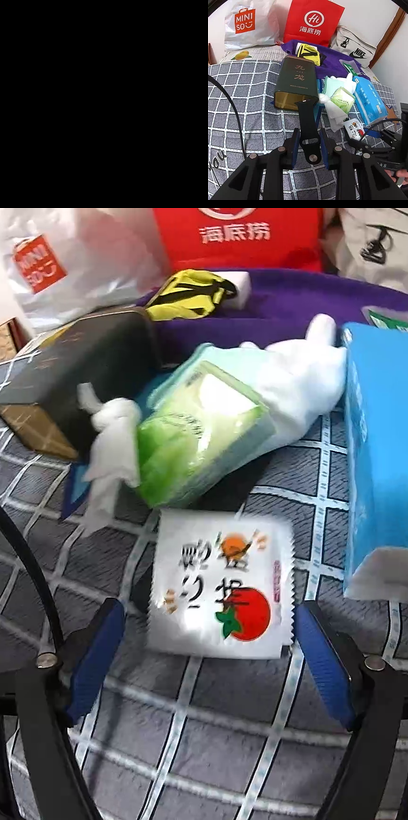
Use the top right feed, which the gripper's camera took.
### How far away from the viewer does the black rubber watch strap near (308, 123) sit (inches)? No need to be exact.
5

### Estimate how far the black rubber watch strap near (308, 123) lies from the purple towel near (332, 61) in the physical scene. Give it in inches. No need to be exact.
14

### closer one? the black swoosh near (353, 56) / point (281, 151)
point (281, 151)

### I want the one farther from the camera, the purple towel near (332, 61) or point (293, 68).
purple towel near (332, 61)

